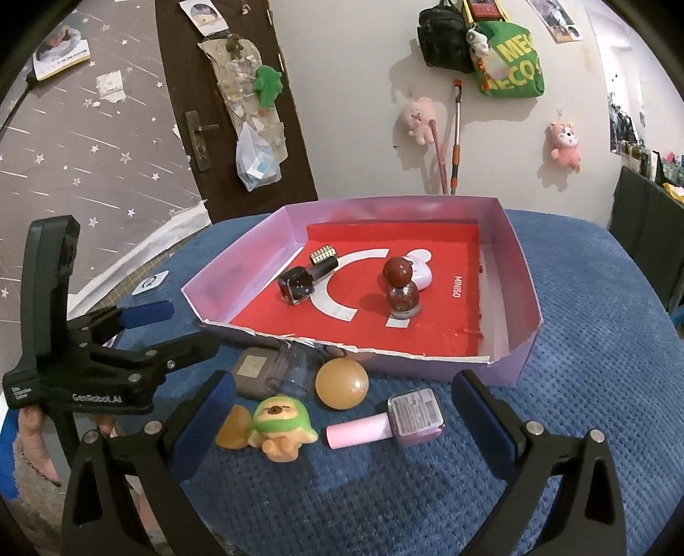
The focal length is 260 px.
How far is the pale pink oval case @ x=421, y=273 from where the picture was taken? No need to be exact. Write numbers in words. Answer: Twenty-six centimetres.
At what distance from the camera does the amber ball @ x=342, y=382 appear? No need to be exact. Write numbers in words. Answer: Eighteen centimetres.
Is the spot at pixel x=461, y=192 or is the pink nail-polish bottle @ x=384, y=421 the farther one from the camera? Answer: The spot at pixel x=461, y=192.
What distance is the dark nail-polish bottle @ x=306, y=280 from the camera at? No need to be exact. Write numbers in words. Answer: Twenty-nine centimetres.
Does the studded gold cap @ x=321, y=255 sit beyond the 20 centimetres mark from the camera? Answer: Yes.
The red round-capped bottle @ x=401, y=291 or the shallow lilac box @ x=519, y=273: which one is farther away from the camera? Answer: The red round-capped bottle.
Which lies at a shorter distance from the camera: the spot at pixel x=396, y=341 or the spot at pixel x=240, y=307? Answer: The spot at pixel x=396, y=341.
